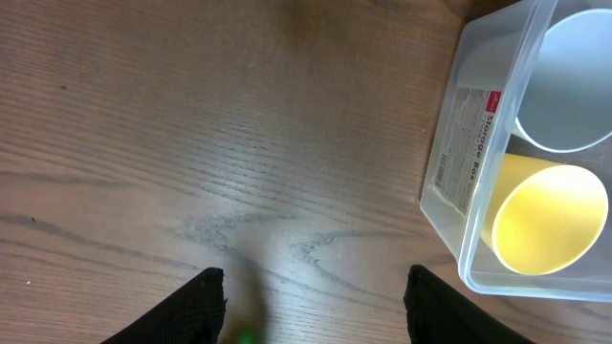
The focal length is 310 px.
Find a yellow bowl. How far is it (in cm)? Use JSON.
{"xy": [547, 214], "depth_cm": 22.2}
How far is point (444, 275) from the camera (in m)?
0.314
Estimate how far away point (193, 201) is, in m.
0.272
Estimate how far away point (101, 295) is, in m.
0.297
